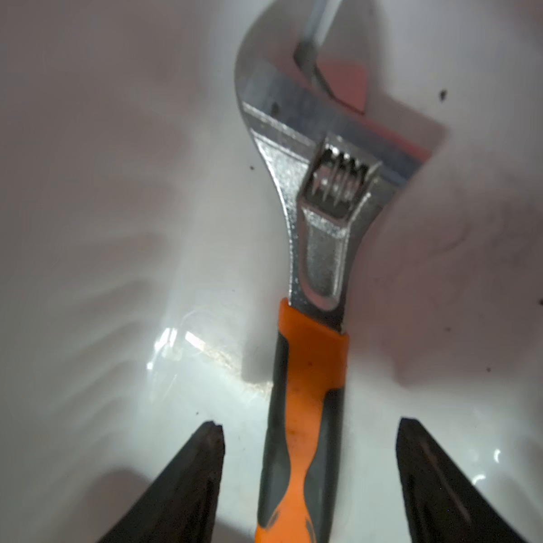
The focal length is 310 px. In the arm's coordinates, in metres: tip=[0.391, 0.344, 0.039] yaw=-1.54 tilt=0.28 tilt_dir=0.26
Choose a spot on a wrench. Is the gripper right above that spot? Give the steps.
Wrench: pixel (308, 282)
Where the gripper would land: (309, 424)
Error right in the image ≈ -0.001 m
Error up in the image ≈ 0.046 m
Image right, in the arm's axes = (cos(yaw), sin(yaw)) = (cos(-1.54), sin(-1.54)) = (0.031, -1.000)
Image up, in the arm's axes = (-sin(yaw), cos(yaw)) = (1.000, 0.031)
Move = error right × image right + error up × image up = -0.001 × (0.031, -1.000) + 0.046 × (1.000, 0.031) = (0.046, 0.002) m
Goal = tip + move = (0.391, 0.344) + (0.046, 0.002) = (0.437, 0.346) m
Length of the move = √(0.046² + 0.002²) = 0.046 m
Lined up (within 0.02 m)? 0.046 ≥ 0.02, so no
